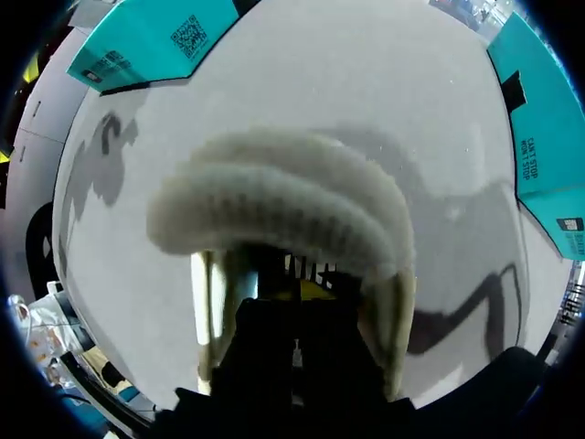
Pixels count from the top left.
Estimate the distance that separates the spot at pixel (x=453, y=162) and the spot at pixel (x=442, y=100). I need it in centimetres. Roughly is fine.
7
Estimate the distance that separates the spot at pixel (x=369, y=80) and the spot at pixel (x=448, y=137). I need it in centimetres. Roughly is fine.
9
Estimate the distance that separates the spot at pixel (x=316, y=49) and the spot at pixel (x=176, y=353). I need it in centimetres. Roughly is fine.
36
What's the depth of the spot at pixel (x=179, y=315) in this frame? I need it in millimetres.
147
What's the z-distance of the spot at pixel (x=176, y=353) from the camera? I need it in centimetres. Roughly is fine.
15
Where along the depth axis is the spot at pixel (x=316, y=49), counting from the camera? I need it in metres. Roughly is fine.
0.14
